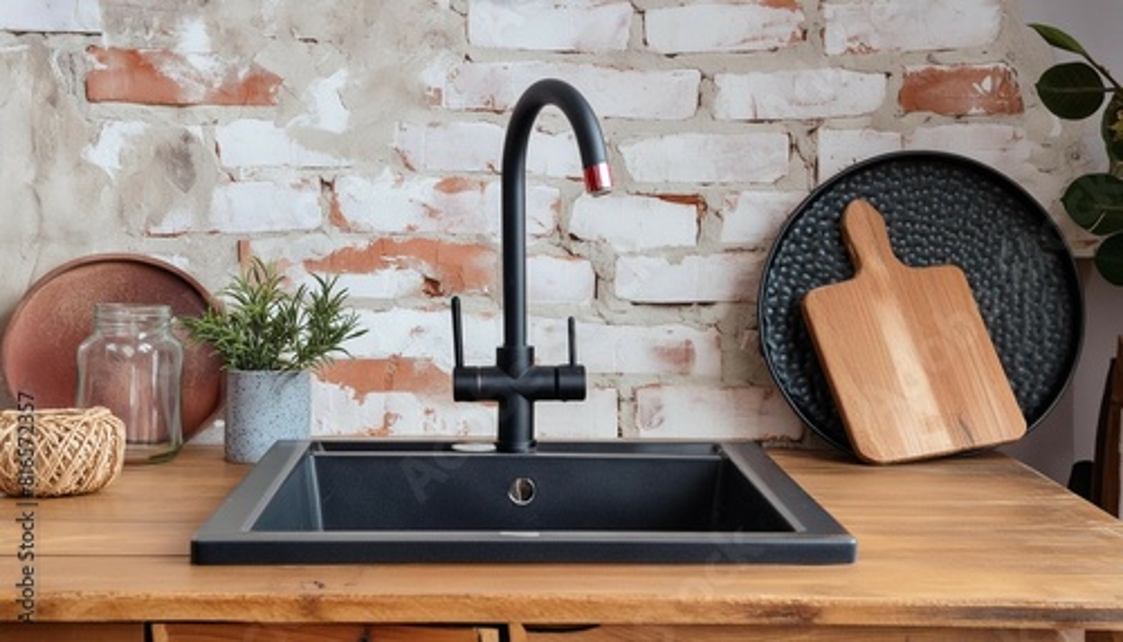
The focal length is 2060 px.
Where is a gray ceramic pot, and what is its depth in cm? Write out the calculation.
Pixel: (266, 411)
Opposite edges: (225, 450), (311, 373)
Size in the image = √((311 − 225)² + (450 − 373)²) = 115 px
Real size ≈ 11.4 cm
Depth = focal length × real size / size in the image = 2060 × 11.4 / 115 = 204.2 cm
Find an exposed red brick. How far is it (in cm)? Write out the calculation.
Pixel: (176, 79)
Opposite edges: (86, 75), (279, 86)
Size in the image = √((279 − 86)² + (86 − 75)²) = 193 px
Real size ≈ 20.2 cm
Depth = focal length × real size / size in the image = 2060 × 20.2 / 193 = 215.6 cm
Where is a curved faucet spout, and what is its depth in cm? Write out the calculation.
Pixel: (515, 346)
Opposite edges: (501, 450), (555, 81)
Size in the image = √((555 − 501)² + (450 − 81)²) = 373 px
Real size ≈ 36.1 cm
Depth = focal length × real size / size in the image = 2060 × 36.1 / 373 = 199.4 cm
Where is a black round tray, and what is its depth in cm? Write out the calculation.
Pixel: (919, 239)
Opposite edges: (764, 272), (1076, 274)
Size in the image = √((1076 − 764)² + (274 − 272)²) = 312 px
Real size ≈ 32.7 cm
Depth = focal length × real size / size in the image = 2060 × 32.7 / 312 = 215.9 cm
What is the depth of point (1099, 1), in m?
2.157
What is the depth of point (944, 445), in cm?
207.1
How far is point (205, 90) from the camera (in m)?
2.153
